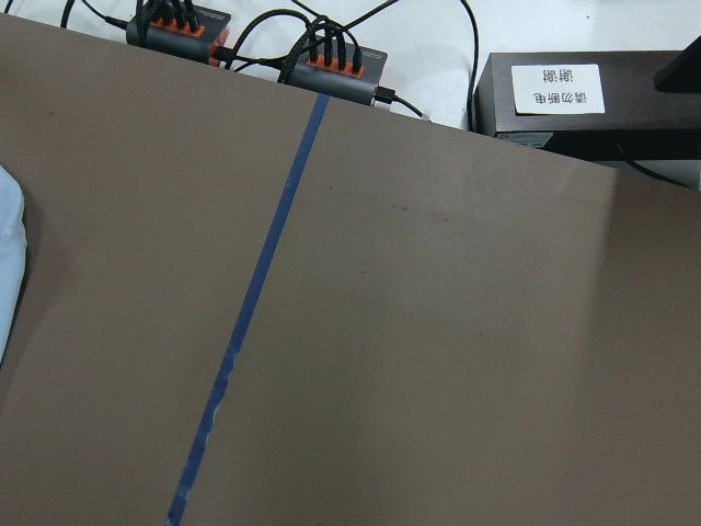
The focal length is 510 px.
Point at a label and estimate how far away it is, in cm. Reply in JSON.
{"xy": [551, 88], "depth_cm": 46.2}
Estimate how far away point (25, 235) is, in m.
0.405
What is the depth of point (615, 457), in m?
0.359
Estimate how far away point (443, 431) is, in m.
0.364
